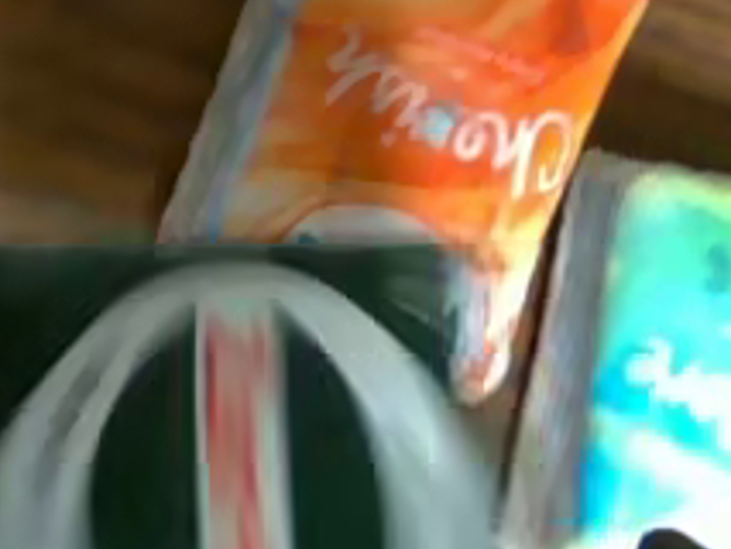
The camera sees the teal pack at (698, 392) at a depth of 18.0 centimetres.
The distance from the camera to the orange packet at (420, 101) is 16.3 centimetres.
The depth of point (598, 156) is 19.3 centimetres.
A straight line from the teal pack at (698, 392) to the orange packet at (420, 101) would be 6.3 centimetres long.
